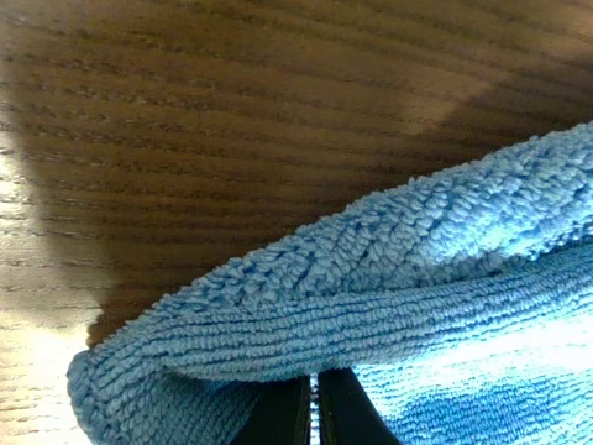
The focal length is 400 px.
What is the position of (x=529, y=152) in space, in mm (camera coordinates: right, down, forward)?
(44, -13, 75)

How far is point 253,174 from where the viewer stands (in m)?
0.07

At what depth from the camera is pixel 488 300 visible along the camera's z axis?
0.245 feet

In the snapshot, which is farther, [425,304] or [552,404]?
[552,404]

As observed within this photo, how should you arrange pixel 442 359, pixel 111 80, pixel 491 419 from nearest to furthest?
1. pixel 111 80
2. pixel 442 359
3. pixel 491 419

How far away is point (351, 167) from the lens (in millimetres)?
74

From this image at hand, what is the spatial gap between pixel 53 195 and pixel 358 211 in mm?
50

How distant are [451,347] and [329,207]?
0.04 m

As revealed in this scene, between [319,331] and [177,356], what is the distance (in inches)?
0.97

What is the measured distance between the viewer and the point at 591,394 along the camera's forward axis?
0.378 feet

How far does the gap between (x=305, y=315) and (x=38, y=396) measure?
0.06 m

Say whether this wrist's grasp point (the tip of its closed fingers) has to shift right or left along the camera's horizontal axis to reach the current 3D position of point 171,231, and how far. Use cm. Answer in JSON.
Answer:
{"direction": "left", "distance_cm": 2.4}

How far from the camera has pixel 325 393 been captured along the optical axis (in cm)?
7.2

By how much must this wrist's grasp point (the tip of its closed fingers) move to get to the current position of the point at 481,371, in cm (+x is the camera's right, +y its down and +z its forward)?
(4.6, 0.4, 0.6)

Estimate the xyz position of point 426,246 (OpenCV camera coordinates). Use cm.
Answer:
(2.4, 0.4, 7.3)

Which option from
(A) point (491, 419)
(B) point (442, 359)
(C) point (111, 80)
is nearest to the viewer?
(C) point (111, 80)

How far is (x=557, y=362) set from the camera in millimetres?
106

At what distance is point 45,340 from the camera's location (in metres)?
0.07

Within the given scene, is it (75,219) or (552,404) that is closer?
(75,219)

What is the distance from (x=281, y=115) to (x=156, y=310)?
0.04 metres

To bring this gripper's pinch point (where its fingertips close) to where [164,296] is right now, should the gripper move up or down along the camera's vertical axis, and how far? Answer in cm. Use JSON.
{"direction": "up", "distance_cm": 2.0}

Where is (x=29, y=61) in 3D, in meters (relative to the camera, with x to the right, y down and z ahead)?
(-0.035, -0.021, 0.053)

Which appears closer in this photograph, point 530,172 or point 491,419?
point 530,172

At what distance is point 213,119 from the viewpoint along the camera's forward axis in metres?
0.06

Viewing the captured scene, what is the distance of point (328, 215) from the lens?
7.8cm

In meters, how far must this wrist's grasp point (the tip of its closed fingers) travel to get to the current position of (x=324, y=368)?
0.03
